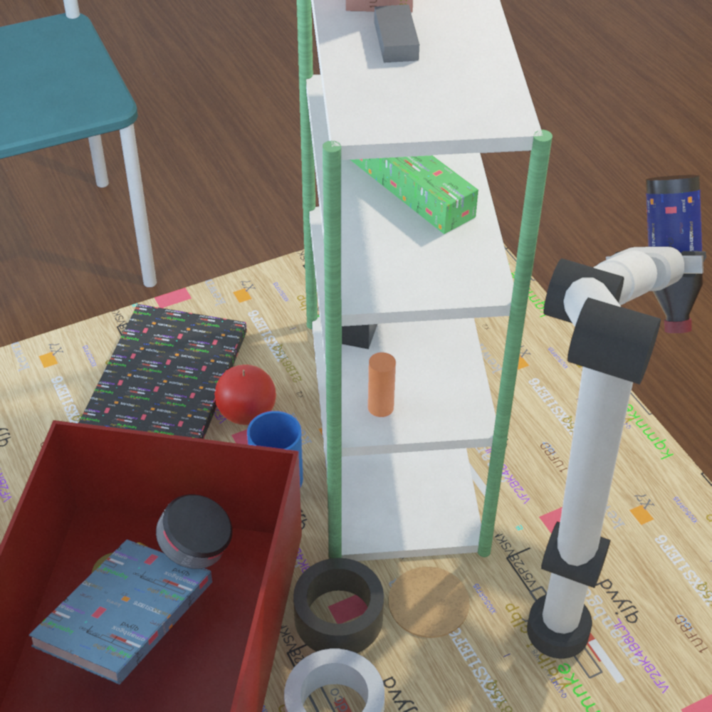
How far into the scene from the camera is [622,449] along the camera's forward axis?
171.0 cm

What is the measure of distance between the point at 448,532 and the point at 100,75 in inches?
54.98

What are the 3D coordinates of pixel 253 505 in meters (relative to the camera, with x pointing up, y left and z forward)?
(-0.186, 0.128, 1.570)

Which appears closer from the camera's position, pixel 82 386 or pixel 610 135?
pixel 82 386

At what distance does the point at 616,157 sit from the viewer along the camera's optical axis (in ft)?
10.26

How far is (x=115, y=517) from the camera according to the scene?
1.62m

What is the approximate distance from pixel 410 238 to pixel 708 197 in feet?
6.13

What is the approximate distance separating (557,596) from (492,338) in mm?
520

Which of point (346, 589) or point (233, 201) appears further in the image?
point (233, 201)

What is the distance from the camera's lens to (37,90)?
8.253 feet

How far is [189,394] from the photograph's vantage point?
1.75 meters

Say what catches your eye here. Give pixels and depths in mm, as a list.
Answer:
- cylinder [381,384]: 1409 mm
- book [120,611]: 1417 mm

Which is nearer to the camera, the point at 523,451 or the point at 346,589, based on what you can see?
the point at 346,589

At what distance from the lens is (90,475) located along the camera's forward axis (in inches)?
62.11

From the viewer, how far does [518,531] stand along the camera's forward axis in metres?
1.62

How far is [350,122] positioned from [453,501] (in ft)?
2.12

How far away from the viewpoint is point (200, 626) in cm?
151.4

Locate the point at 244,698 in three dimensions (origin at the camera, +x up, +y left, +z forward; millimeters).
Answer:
(-353, 115, 1303)
